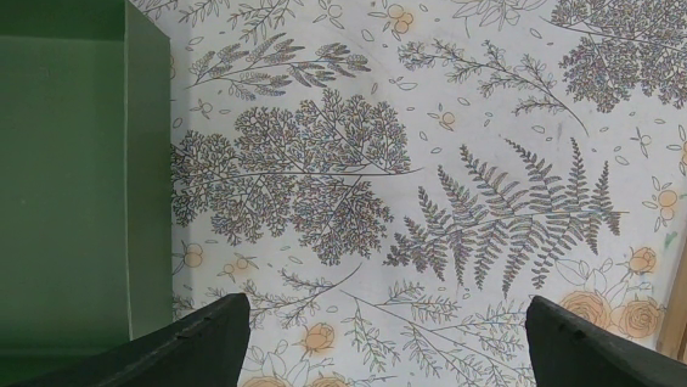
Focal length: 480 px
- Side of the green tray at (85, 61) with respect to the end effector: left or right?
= left
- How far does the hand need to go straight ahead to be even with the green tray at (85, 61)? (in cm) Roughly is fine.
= 18
